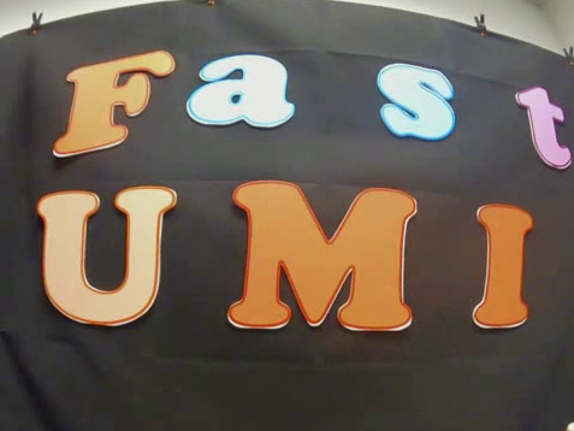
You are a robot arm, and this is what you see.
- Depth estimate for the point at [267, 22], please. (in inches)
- 33.5 inches
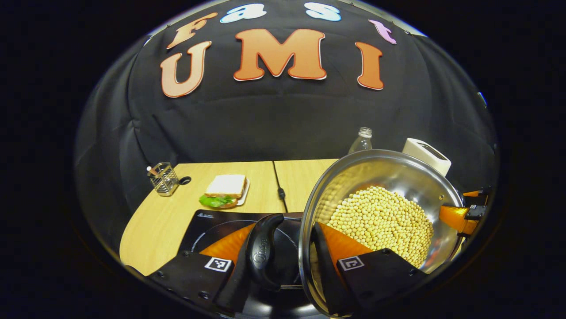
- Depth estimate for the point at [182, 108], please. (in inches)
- 19.4 inches
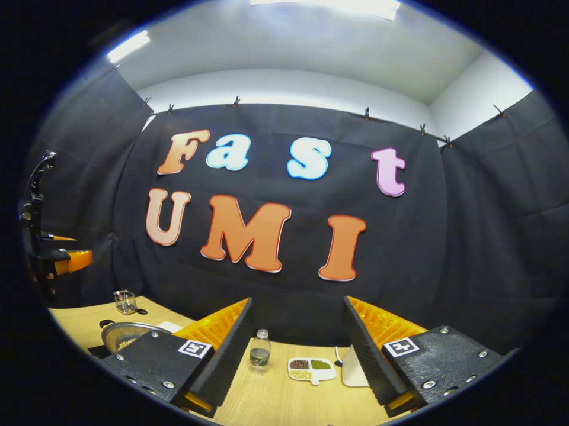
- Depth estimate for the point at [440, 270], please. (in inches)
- 26.8 inches
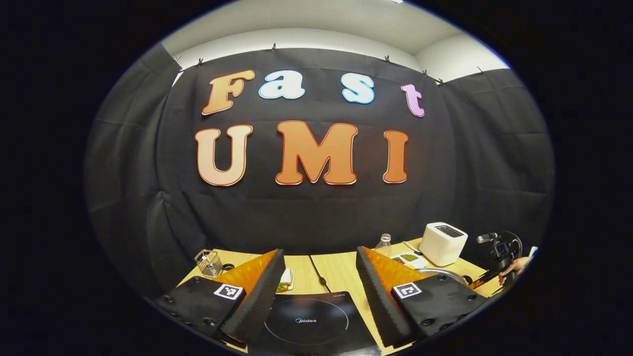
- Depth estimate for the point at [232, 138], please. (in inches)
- 24.0 inches
